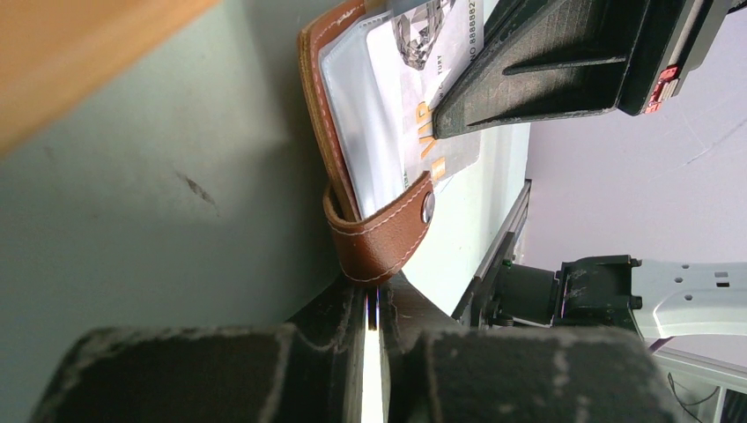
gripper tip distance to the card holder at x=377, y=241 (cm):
5.0
